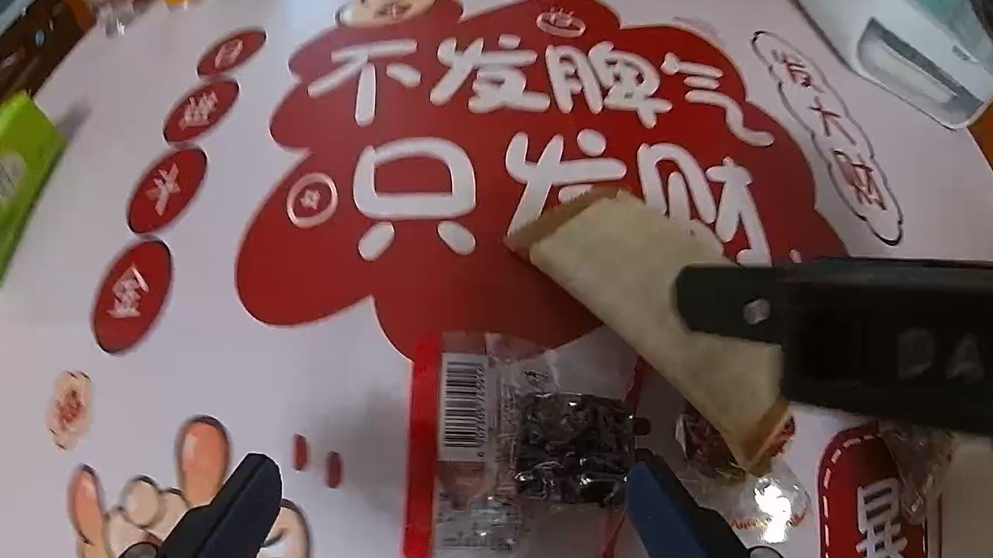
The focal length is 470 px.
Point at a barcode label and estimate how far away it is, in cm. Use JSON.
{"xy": [465, 372], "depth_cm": 17.1}
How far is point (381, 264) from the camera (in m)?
0.19
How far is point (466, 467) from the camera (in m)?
0.16
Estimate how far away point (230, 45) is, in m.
0.27
